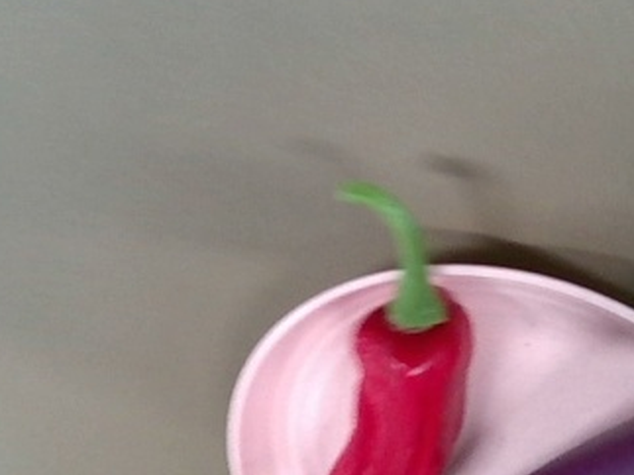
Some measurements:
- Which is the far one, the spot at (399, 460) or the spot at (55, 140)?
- The spot at (55, 140), by depth.
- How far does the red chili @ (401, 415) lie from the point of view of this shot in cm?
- It's 24.4 centimetres away.
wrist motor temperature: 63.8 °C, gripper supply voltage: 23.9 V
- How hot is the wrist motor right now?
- The wrist motor is at 63.8 °C.
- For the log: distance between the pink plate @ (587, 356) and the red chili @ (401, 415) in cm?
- Just about 6.5 centimetres.
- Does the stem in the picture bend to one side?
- Yes, it curves to the left.
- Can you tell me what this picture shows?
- A red pepper with a curved green stem rests in a pink dish, next to part of something purple, on a plain greyish-brown surface.
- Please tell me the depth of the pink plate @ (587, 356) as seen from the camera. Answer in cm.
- Maybe 25.1 centimetres.
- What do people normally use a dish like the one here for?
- It is normally used for holding or serving food.
